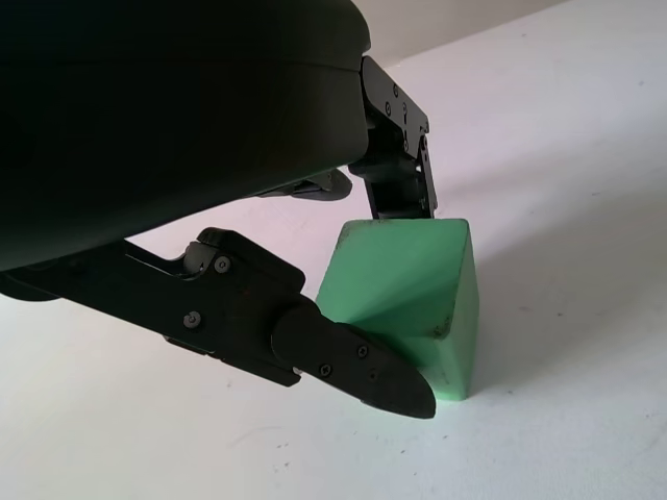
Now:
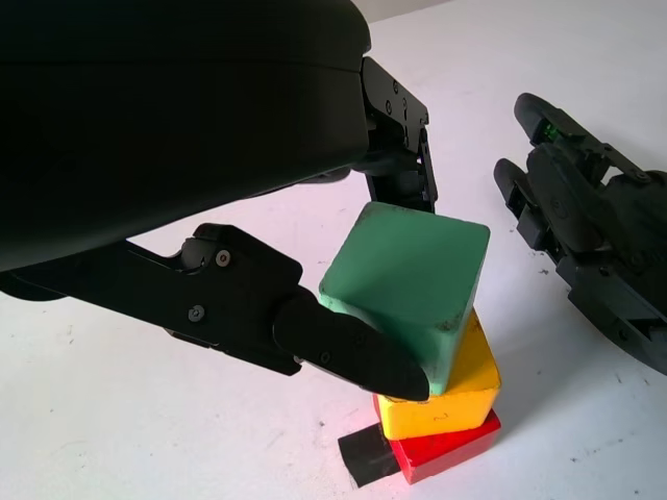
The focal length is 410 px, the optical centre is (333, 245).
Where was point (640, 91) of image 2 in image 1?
out of view
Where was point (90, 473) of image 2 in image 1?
[301, 486]
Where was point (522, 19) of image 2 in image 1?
out of view
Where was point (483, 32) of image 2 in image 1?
out of view
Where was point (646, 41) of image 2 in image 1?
out of view
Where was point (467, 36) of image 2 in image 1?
out of view
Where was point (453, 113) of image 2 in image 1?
out of view
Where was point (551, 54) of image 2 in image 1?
out of view
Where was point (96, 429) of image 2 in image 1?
[303, 417]
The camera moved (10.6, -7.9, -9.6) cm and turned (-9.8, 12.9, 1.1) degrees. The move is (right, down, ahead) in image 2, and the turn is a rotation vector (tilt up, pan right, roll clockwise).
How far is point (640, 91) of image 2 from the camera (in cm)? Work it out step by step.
Same point in image 1: out of view, so can't triangulate
Depth ≈ 36.9 cm
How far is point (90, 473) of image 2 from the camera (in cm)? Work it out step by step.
Same point in image 1: (301, 486)
Lens distortion: small
With the camera's turn undone = (301, 486) rotated by (9.8, -12.9, -1.1) degrees = (215, 408)
Disparity in x = 215 − 90 = 125 px
Pixels from centre = 215 − 333 = -118 px
Depth = (focal length × move right − pixels from centre × move ahead) / disparity = (410 × 10.6 − (-118) × (-9.6)) / 125 = (4346 − 1132.8) / 125 = 3213.2 / 125 = 25.7 cm
